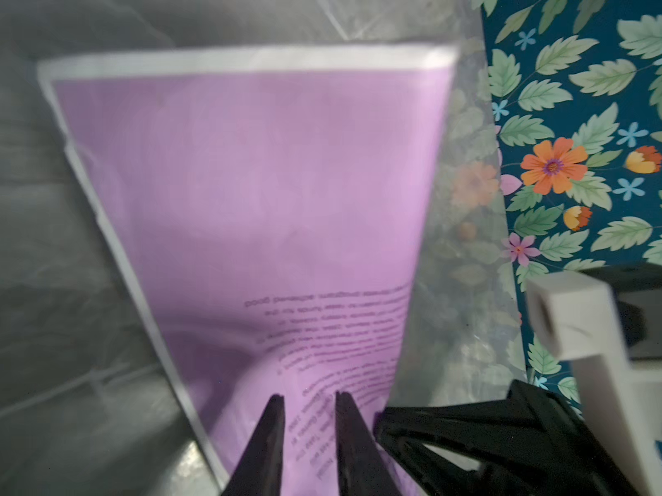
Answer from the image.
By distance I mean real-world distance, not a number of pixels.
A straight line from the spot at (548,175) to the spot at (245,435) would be 597 millimetres long.
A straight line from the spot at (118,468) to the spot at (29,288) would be 54 millimetres long.
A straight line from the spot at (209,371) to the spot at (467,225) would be 326 millimetres long.
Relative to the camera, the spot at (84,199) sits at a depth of 75 millimetres.
